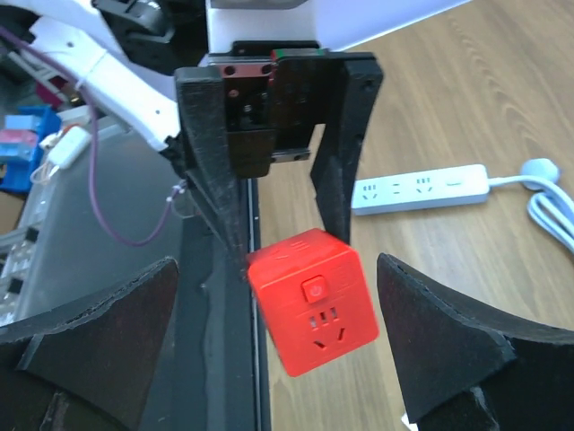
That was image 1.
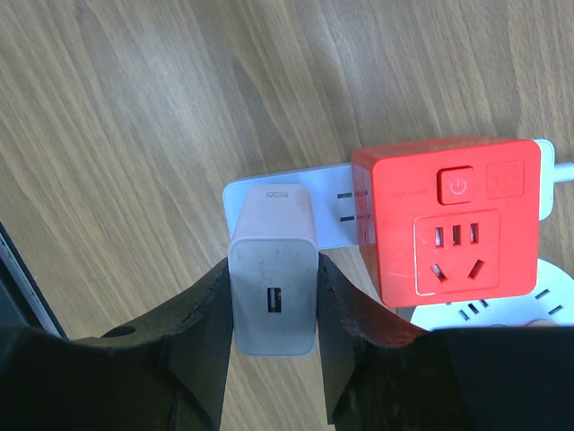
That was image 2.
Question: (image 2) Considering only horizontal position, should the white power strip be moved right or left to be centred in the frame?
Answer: left

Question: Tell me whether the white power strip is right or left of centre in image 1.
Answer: right

